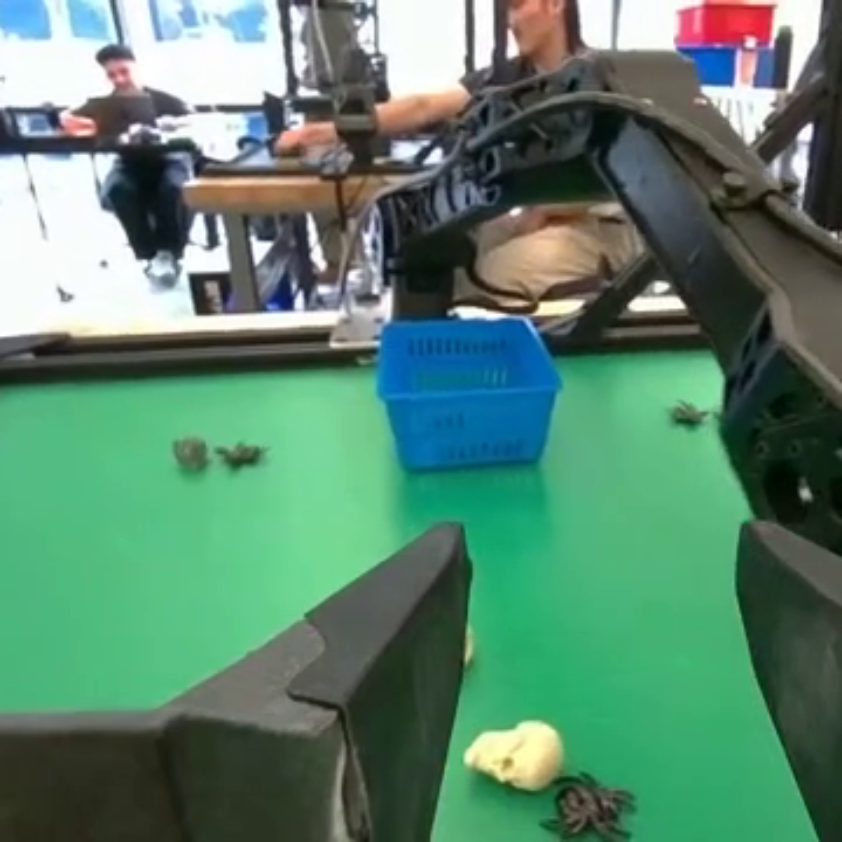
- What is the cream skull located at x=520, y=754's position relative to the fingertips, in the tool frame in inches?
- Left 0.6 in, down 5.8 in and forward 4.6 in
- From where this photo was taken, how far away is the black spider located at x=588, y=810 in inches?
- Approximately 10.2 in
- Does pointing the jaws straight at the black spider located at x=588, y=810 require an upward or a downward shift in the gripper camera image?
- Down
